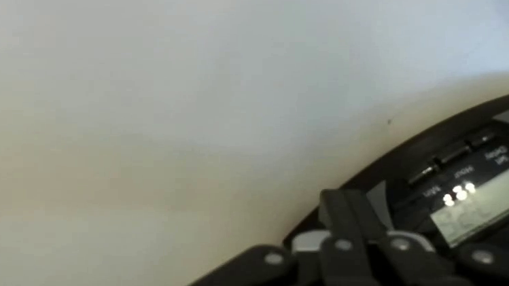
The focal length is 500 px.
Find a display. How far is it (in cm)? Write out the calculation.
Location: (476, 204)
Edge pixels: (469, 182), (492, 221)
Size in pixels = √((492 - 469)² + (221 - 182)²) = 45 px
Real size ≈ 1.5 cm
Distance from the camera = focal length · real size / size in pixels = 500 · 1.5 / 45 = 16.7 cm
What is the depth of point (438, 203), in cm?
17.1
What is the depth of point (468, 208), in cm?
16.9
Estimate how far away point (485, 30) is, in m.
0.18
